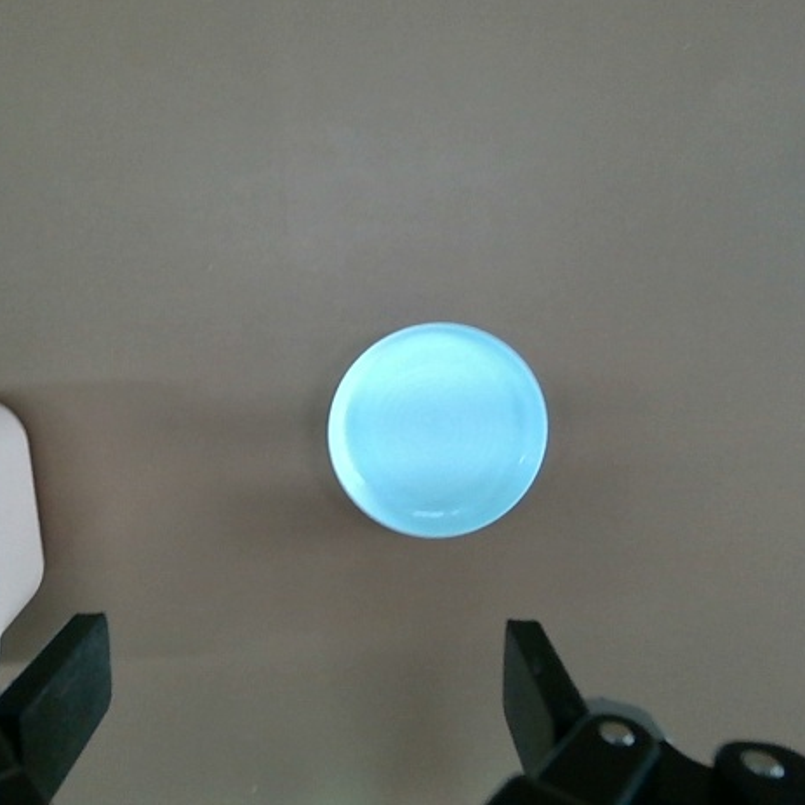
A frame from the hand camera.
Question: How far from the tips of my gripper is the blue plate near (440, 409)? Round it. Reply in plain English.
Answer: Close to 0.43 m.

